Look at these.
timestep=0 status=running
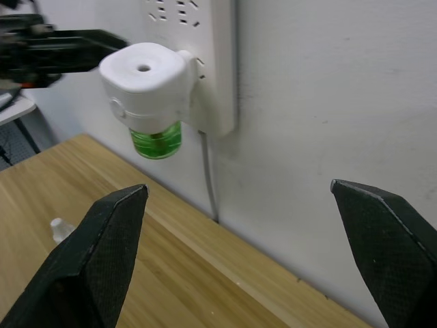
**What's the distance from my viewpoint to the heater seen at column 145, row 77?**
17.0 centimeters

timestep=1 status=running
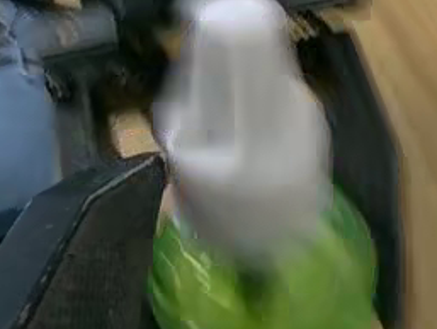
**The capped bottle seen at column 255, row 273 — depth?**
12.3 centimeters

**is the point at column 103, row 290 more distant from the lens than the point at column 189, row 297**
No

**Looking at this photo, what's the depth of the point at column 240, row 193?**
11.4 centimeters

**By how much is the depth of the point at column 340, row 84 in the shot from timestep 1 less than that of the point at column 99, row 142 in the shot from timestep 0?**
45.1 centimeters

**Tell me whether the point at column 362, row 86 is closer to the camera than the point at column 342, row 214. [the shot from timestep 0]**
No

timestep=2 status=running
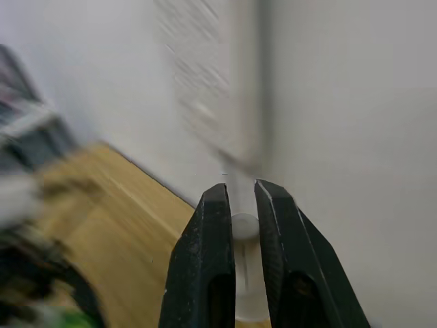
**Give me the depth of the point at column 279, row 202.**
7.9 centimeters

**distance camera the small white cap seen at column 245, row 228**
9.0 centimeters

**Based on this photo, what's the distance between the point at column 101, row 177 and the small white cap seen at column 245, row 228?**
53.0 centimeters

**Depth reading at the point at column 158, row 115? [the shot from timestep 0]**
18.4 centimeters

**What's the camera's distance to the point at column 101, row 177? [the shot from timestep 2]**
55.5 centimeters

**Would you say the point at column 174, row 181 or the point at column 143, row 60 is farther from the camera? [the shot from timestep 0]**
The point at column 174, row 181

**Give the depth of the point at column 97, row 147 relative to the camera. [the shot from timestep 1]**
16.3 centimeters

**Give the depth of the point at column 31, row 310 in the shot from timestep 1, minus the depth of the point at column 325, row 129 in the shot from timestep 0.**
-14.2 centimeters

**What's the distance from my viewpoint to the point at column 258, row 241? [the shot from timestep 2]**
8.8 centimeters

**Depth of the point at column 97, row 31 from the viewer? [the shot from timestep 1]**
16.1 centimeters

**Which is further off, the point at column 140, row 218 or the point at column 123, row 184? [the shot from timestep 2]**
The point at column 123, row 184

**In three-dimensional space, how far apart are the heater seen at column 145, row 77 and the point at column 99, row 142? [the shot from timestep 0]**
49.9 centimeters

